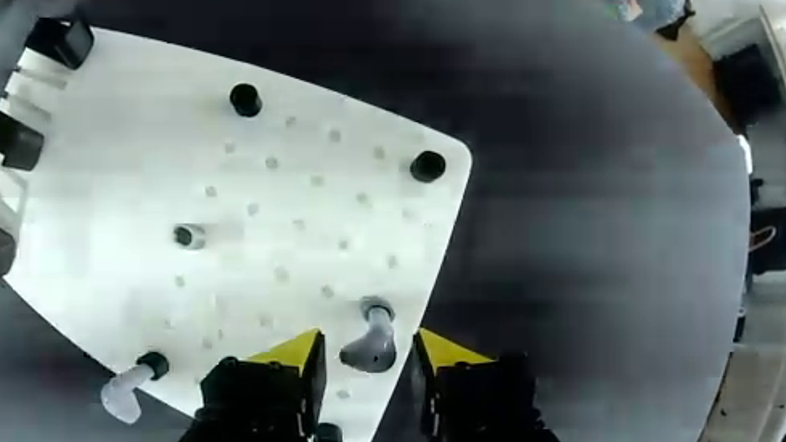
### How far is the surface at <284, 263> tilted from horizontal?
~0 degrees

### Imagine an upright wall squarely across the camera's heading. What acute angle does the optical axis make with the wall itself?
~12 degrees

